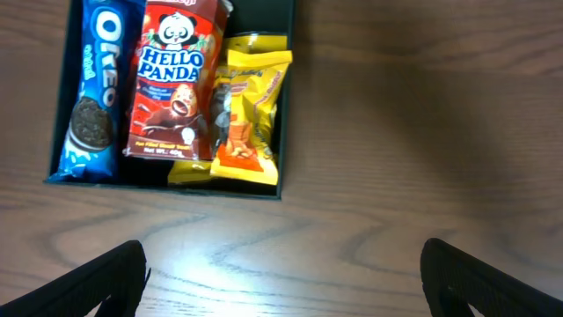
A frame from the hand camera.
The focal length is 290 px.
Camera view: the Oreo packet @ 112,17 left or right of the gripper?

The Oreo packet @ 112,17? left.

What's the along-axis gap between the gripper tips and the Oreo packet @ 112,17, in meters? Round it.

That'd be 0.20 m.

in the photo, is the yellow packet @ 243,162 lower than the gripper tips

No.

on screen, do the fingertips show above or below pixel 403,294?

The fingertips appear above pixel 403,294 in the photo.

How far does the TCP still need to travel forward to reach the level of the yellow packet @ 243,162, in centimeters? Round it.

Still 14 cm.

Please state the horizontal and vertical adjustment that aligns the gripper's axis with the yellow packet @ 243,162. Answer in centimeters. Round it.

Shift 3 cm to the left and 3 cm down.

